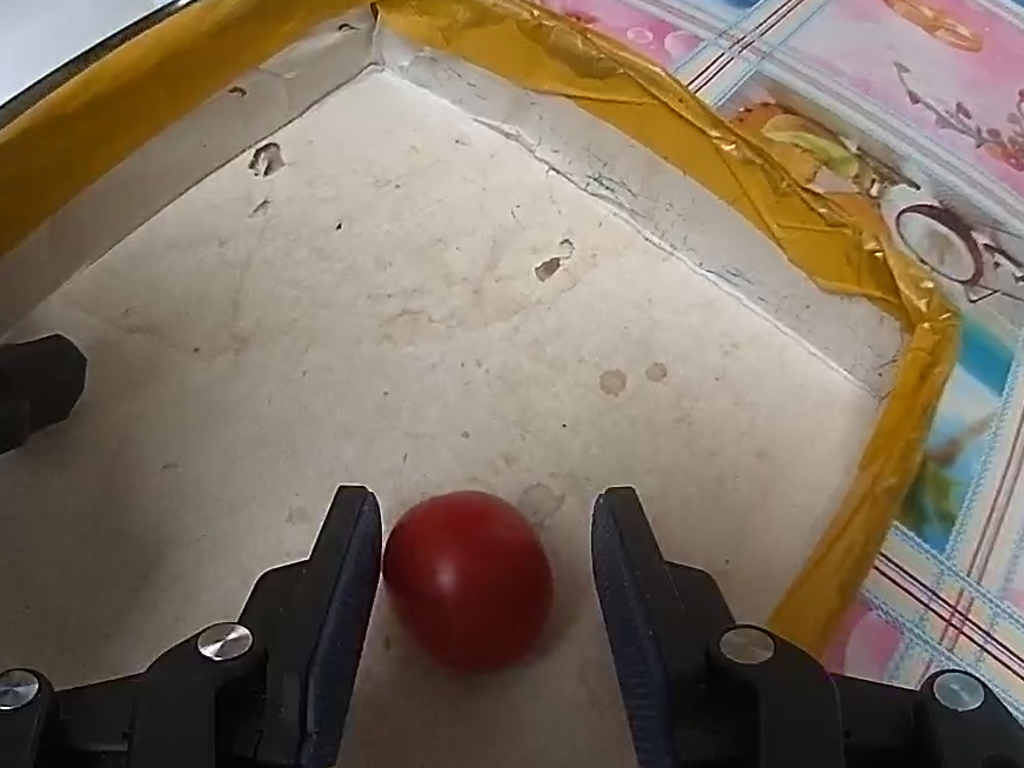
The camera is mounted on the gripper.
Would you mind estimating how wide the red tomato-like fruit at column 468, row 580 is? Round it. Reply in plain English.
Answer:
A gripper closing on the red tomato-like fruit at column 468, row 580 needs an opening of about 3 cm.
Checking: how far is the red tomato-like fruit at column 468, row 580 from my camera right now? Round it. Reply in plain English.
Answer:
The red tomato-like fruit at column 468, row 580 has a depth from the camera of 11 cm.
